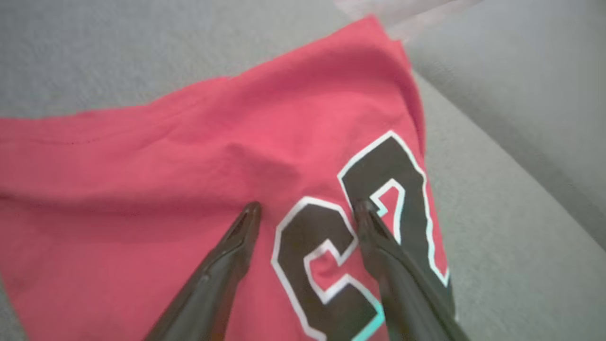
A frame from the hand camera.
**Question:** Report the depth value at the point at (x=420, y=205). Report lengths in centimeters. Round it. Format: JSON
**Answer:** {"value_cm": 11}

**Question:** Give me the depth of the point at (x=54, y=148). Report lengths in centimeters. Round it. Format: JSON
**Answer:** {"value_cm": 11}

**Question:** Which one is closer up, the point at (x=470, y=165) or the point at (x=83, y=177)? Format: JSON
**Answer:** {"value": "point at (x=83, y=177)"}

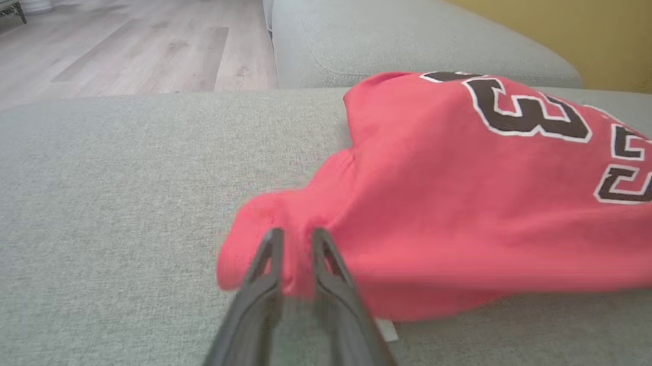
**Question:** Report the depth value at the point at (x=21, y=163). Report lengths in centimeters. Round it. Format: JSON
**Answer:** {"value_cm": 21}

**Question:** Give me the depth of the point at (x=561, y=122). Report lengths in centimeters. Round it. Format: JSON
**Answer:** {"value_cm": 19}

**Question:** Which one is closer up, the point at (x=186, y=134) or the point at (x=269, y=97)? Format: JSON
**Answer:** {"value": "point at (x=186, y=134)"}

